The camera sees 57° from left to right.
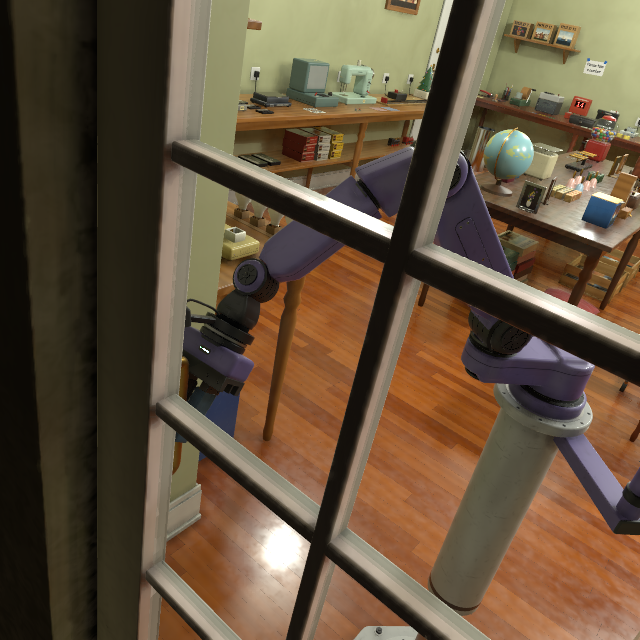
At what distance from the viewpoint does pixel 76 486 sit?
0.743 m

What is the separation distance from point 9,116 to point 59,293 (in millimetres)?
176

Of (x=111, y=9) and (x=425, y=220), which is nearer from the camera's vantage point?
(x=425, y=220)

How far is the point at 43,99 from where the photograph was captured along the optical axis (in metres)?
0.498

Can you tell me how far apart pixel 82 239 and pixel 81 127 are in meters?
0.111

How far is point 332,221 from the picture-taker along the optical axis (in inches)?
16.01

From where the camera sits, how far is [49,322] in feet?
1.977

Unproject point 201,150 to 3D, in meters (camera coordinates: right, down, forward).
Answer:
(-0.097, -0.139, 0.481)

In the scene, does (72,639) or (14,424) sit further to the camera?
(72,639)

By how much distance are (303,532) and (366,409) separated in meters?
0.161

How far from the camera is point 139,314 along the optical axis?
585 millimetres

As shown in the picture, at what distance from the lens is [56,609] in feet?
2.701

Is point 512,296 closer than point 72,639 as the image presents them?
Yes

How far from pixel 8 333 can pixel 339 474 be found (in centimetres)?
40.0

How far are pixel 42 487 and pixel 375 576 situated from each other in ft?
1.422

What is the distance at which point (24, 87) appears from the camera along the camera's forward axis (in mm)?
482

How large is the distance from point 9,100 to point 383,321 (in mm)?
366

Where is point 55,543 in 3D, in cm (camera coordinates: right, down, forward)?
(-34.3, 29.0, 76.0)

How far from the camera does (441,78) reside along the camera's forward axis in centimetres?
32.9

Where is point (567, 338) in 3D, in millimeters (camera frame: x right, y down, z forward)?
(138, 10, 326)

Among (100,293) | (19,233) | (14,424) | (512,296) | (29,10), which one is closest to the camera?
(512,296)

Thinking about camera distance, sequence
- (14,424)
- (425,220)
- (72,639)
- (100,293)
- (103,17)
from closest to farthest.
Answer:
1. (425,220)
2. (103,17)
3. (100,293)
4. (14,424)
5. (72,639)

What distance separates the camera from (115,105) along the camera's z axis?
0.515 meters
